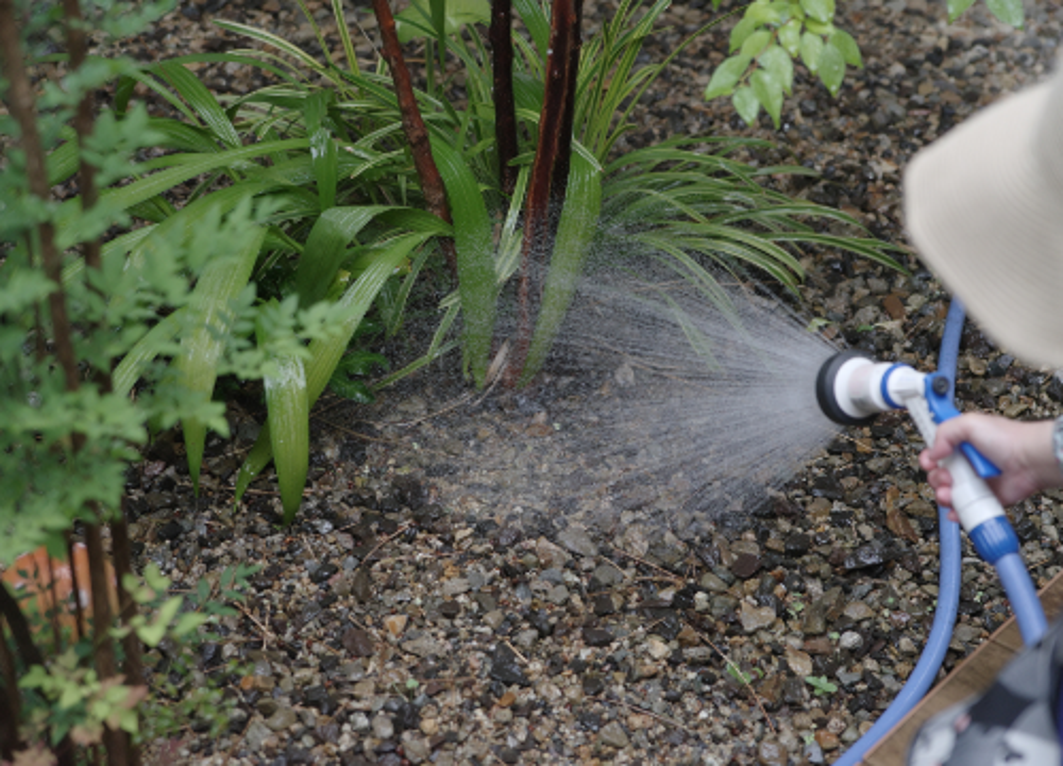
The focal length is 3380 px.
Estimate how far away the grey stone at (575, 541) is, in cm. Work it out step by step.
Endpoints: (559, 531), (596, 554)
True size ~ 4.1 cm
Size in the image = sqrt((596 - 559)**2 + (554 - 531)**2) = 44 px
Distance from the camera = focal length * true size / size in the image = 3380 * 4.1 / 44 = 315.0 cm
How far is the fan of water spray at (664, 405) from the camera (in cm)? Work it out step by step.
Endpoints: (536, 443), (829, 443)
True size ~ 28.5 cm
Size in the image = 829 - 536 = 293 px
Distance from the camera = focal length * true size / size in the image = 3380 * 28.5 / 293 = 328.8 cm
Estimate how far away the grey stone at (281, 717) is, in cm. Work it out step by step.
Endpoints: (271, 729), (292, 709)
True size ~ 2.5 cm
Size in the image = sqrt((292 - 271)**2 + (729 - 709)**2) = 29 px
Distance from the camera = focal length * true size / size in the image = 3380 * 2.5 / 29 = 291.4 cm
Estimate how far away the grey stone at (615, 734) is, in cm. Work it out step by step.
Endpoints: (598, 737), (628, 737)
True size ~ 2.6 cm
Size in the image = 628 - 598 = 30 px
Distance from the camera = focal length * true size / size in the image = 3380 * 2.6 / 30 = 292.9 cm
